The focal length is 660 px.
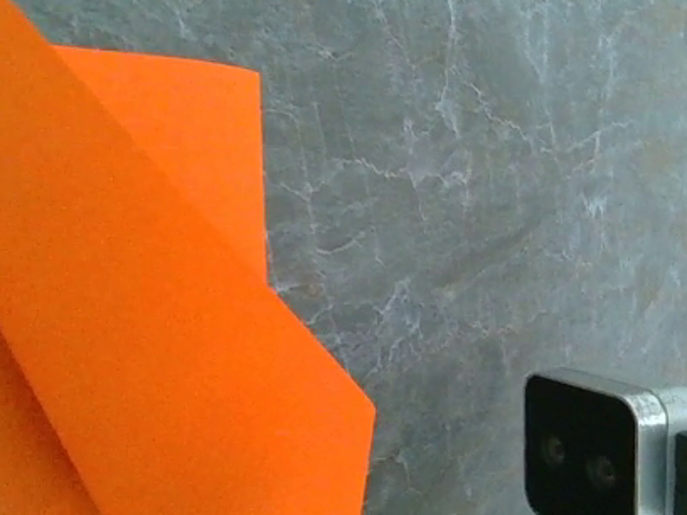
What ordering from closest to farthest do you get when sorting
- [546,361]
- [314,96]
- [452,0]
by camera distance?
[314,96], [452,0], [546,361]

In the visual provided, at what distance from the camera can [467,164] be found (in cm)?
20.5

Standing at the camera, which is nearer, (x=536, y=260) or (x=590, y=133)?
(x=536, y=260)

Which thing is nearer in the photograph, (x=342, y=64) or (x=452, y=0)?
(x=342, y=64)

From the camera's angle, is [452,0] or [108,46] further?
[452,0]

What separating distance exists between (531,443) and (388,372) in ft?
0.150

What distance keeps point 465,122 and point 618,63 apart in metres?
0.155

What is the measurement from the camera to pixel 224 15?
12.8 centimetres

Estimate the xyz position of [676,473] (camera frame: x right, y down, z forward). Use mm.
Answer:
(78, 51, 148)

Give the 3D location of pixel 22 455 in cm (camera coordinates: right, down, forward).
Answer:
(-4.8, 3.0, 9.8)

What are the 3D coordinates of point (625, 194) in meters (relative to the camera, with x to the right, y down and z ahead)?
(0.146, -0.032, 0.341)

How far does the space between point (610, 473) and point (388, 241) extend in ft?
0.261

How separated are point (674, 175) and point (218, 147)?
0.381 m

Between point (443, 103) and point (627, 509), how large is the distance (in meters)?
0.118

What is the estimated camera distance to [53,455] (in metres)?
0.101

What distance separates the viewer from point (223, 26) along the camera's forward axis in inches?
5.06

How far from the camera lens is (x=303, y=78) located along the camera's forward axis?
146 millimetres

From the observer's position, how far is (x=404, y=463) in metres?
0.185

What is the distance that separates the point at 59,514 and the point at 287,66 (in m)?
0.095

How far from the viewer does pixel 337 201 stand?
6.17 inches

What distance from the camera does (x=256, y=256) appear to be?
0.135 m

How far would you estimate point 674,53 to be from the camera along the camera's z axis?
15.75 inches

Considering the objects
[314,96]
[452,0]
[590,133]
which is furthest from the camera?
[590,133]
